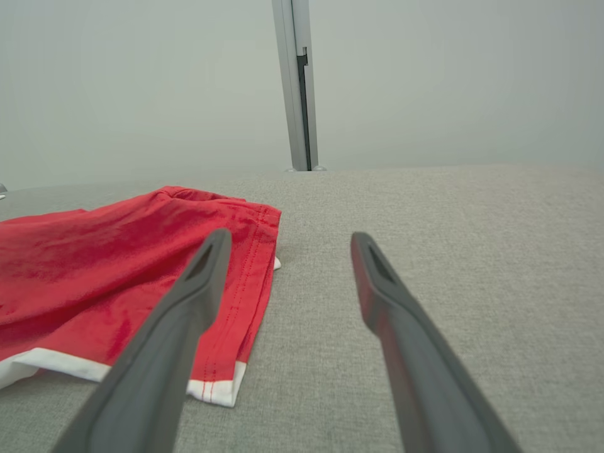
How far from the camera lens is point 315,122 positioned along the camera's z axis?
679mm

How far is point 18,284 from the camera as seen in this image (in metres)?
0.197

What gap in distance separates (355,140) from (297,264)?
0.504 meters

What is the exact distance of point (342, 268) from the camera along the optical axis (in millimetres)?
247

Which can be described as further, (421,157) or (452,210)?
(421,157)

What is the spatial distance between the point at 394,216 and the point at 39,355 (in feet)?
0.962

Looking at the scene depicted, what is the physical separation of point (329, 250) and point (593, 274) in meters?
0.196

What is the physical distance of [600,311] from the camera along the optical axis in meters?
0.195

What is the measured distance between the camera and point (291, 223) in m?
0.309

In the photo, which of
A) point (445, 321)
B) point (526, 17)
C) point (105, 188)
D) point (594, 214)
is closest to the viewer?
point (445, 321)

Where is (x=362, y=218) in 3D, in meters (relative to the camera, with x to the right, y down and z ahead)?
(0.059, -0.008, 0.306)

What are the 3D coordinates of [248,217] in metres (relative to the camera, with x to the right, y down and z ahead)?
(-0.041, -0.007, 0.235)

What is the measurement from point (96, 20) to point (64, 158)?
395 millimetres

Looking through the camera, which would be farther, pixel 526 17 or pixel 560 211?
pixel 526 17

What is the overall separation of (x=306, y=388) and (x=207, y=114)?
664 millimetres

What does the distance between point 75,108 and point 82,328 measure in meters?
0.775

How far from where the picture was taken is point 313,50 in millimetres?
600

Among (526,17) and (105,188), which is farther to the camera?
(526,17)

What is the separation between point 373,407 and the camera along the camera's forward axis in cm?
16.3

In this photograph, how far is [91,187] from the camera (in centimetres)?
47.3

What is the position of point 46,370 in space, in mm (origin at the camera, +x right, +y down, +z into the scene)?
(-173, 97, 197)

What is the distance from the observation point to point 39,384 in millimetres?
189

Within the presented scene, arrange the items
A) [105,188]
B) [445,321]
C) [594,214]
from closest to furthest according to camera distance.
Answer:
1. [445,321]
2. [594,214]
3. [105,188]
